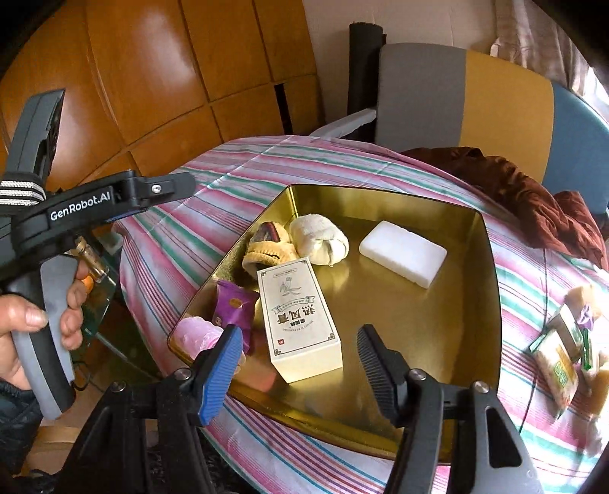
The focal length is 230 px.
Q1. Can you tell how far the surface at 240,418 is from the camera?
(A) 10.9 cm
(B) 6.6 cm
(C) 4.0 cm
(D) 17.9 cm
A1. D

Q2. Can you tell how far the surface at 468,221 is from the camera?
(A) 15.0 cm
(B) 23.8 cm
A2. B

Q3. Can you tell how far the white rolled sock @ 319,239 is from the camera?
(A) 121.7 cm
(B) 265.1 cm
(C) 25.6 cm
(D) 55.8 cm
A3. C

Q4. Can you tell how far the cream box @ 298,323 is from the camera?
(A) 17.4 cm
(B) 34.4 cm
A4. A

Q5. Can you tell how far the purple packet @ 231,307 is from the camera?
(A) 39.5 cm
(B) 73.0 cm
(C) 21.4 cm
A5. C

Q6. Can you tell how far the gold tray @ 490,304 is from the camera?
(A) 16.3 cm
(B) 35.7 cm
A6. A

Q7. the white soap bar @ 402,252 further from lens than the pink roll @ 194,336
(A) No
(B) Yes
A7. B

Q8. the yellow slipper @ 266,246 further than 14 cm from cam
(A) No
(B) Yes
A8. B

